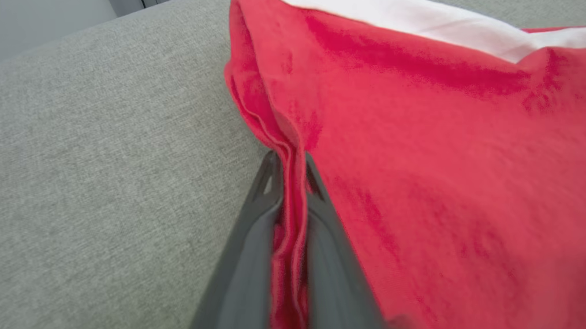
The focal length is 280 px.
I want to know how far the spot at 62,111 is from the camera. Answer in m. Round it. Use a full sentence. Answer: Along the camera's viewing axis, the spot at 62,111 is 0.14 meters out.
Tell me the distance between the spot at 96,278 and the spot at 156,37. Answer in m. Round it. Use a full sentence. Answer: In the real scene, the spot at 96,278 and the spot at 156,37 are separated by 0.15 meters, point to point.
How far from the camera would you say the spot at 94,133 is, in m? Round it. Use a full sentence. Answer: The camera is separated from the spot at 94,133 by 0.14 meters.
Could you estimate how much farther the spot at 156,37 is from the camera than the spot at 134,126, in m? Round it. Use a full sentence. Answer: The range offset of the spot at 156,37 beyond the spot at 134,126 is 0.03 meters.
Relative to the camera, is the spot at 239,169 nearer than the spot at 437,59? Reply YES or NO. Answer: YES
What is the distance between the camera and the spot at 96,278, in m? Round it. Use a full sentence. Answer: The camera is separated from the spot at 96,278 by 0.11 meters.
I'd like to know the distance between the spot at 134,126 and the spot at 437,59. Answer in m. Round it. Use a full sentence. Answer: The spot at 437,59 lies at a distance from the spot at 134,126 of about 0.17 meters.
